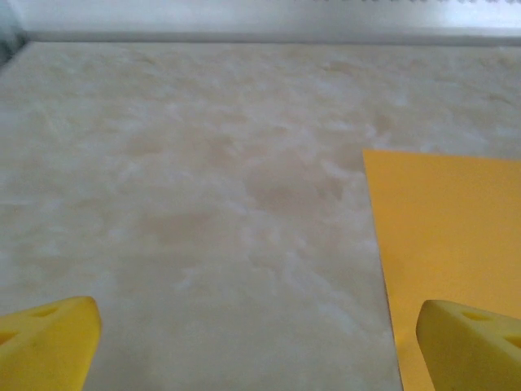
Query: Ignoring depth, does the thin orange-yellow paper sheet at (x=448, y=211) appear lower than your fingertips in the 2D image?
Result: No
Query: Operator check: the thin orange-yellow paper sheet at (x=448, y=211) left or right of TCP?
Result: Right
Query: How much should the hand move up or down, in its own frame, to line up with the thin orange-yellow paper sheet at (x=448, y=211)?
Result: Down by 3.5 centimetres
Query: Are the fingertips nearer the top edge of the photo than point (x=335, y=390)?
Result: Yes
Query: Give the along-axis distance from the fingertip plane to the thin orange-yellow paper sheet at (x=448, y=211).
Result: 12.9 centimetres
